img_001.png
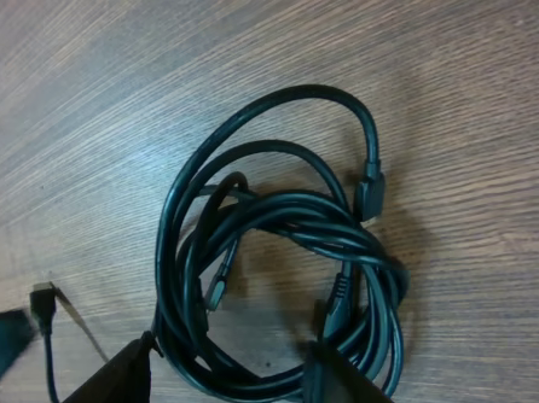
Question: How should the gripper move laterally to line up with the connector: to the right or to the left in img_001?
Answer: Right

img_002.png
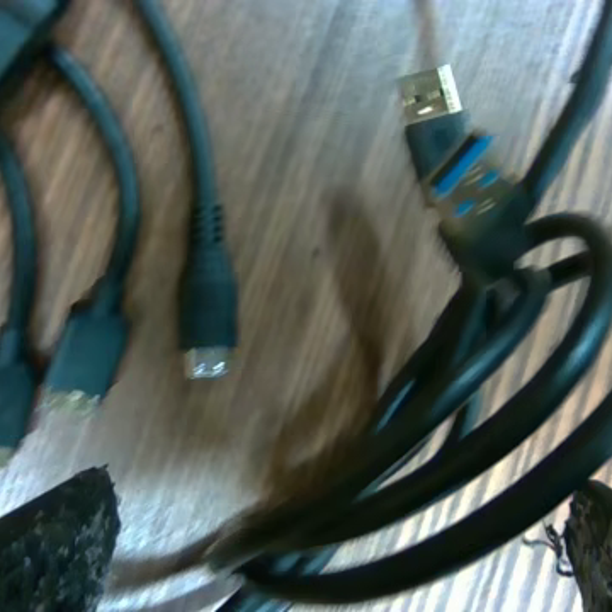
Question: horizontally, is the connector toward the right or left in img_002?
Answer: Left

